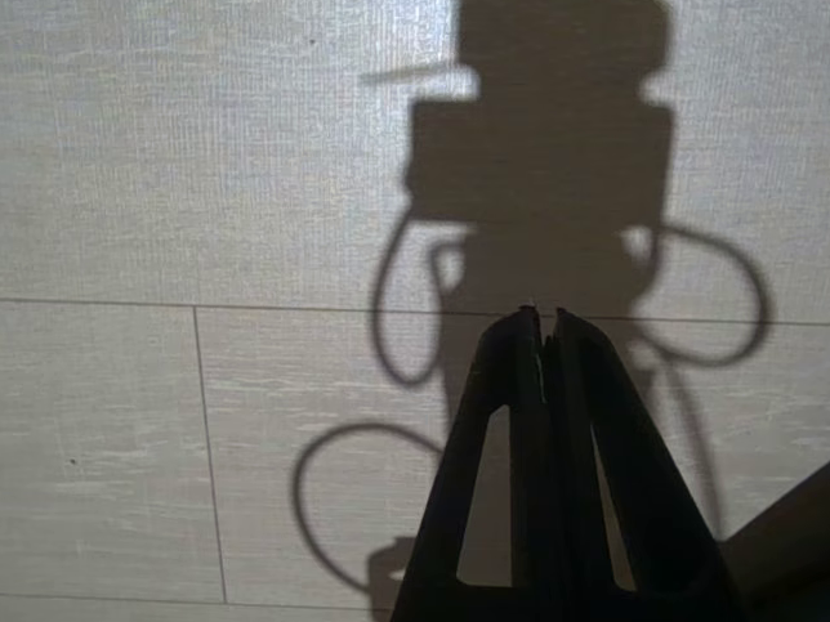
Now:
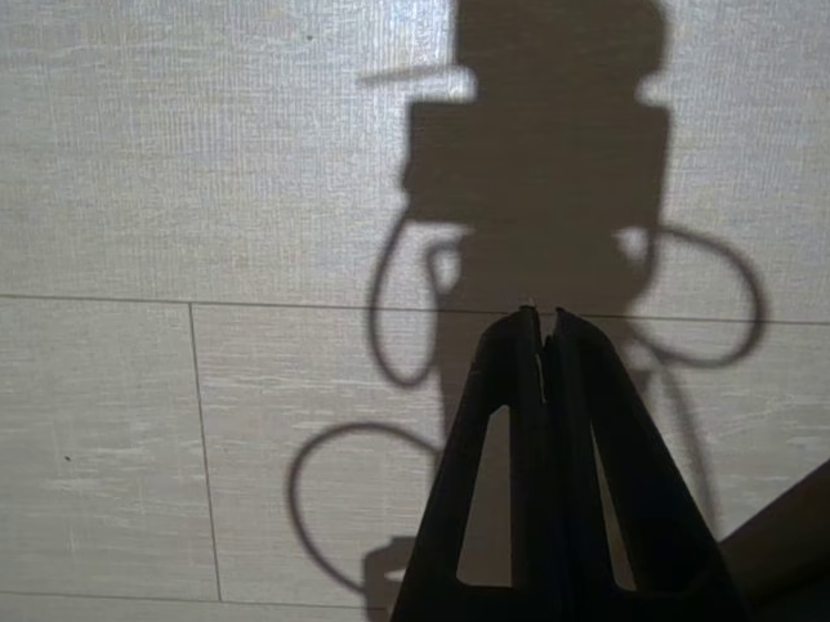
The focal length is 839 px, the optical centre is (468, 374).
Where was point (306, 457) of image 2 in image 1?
[309, 459]
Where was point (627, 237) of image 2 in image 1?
[631, 237]
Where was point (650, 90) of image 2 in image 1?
[652, 92]
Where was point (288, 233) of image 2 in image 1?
[291, 236]
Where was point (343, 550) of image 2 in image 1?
[348, 551]
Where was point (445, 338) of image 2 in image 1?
[448, 339]
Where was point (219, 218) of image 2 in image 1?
[223, 221]
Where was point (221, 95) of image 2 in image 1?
[224, 99]
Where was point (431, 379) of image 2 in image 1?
[434, 380]
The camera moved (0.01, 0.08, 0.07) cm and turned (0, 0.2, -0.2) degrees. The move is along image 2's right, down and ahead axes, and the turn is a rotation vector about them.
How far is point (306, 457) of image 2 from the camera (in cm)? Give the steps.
Match in image 1: (309, 459)
Lens distortion: small
With the camera's turn undone = (309, 459) rotated by (0, -0.2, 0.2) degrees = (306, 458)
Parallax in y = 458 - 457 = 1 px, too small to triangulate
Depth ~ 48.1 cm
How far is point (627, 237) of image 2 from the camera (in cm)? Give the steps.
Match in image 1: (631, 237)
Lens distortion: small
With the camera's turn undone = (631, 237) rotated by (0, -0.2, 0.2) degrees = (628, 238)
Parallax in x = 628 - 627 = 1 px, too small to triangulate
Depth ~ 43.1 cm
